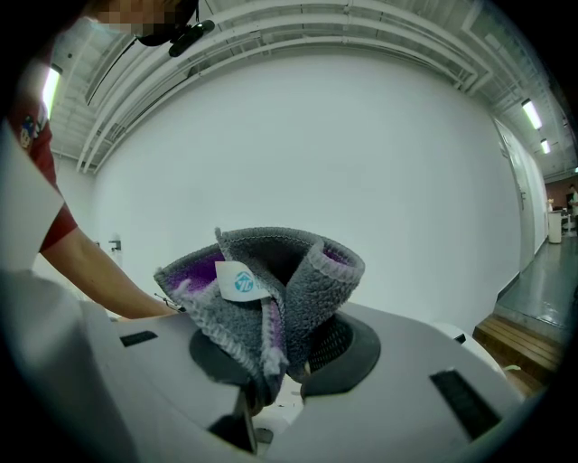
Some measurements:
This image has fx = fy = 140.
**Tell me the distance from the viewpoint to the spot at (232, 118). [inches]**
It's 26.1 inches away.

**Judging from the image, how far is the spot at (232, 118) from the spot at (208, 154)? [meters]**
I'd say 0.266 meters.

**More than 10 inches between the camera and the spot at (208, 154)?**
Yes

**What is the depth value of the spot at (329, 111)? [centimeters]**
56.7 centimeters, roughly.

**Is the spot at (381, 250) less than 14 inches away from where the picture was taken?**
No

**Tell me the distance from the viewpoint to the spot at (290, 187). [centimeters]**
Approximately 59.9 centimeters.

